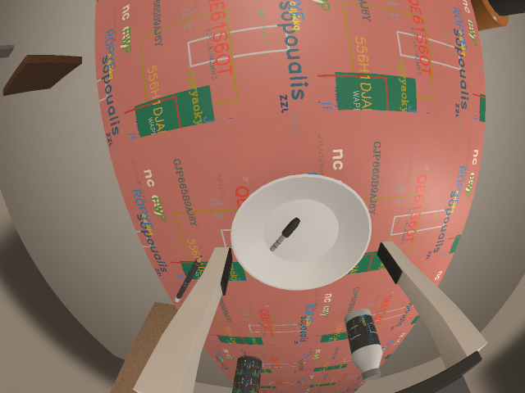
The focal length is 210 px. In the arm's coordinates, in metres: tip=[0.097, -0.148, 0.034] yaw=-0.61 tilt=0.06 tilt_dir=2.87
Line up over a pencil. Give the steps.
Pencil: pixel (189, 278)
Spot straight below the gripper: (297, 188)
Offset right in the picture ≈ -0.159 m
Offset up in the picture ≈ -0.158 m
Picture right, in the arm's axes = (cos(yaw), sin(yaw)) = (cos(-0.61), sin(-0.61)) = (0.820, -0.573)
Picture up, in the arm's axes = (-sin(yaw), cos(yaw)) = (0.573, 0.820)
Move = offset right * picture right + offset up * picture up = -0.159 * (0.820, -0.573) + (-0.158) * (0.573, 0.820) = (-0.221, -0.038) m
New position = tip + move = (0.097, -0.148) + (-0.221, -0.038) = (-0.124, -0.186) m
Length of the move = sqrt((-0.221)^2 + (-0.038)^2) = 0.224 m
Already lined up (within 0.02 m)? 0.224 >= 0.02, so no
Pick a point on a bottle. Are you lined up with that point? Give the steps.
Bottle: pixel (364, 343)
Spot straight below the gripper: (297, 188)
Offset right in the picture ≈ 0.130 m
Offset up in the picture ≈ -0.246 m
Picture right, in the arm's axes = (cos(yaw), sin(yaw)) = (cos(-0.61), sin(-0.61)) = (0.820, -0.573)
Picture up, in the arm's axes = (-sin(yaw), cos(yaw)) = (0.573, 0.820)
Move = offset right * picture right + offset up * picture up = 0.130 * (0.820, -0.573) + (-0.246) * (0.573, 0.820) = (-0.034, -0.276) m
New position = tip + move = (0.097, -0.148) + (-0.034, -0.276) = (0.063, -0.424) m
Length of the move = sqrt((-0.034)^2 + (-0.276)^2) = 0.278 m
Lined up (within 0.02 m)? 0.278 >= 0.02, so no
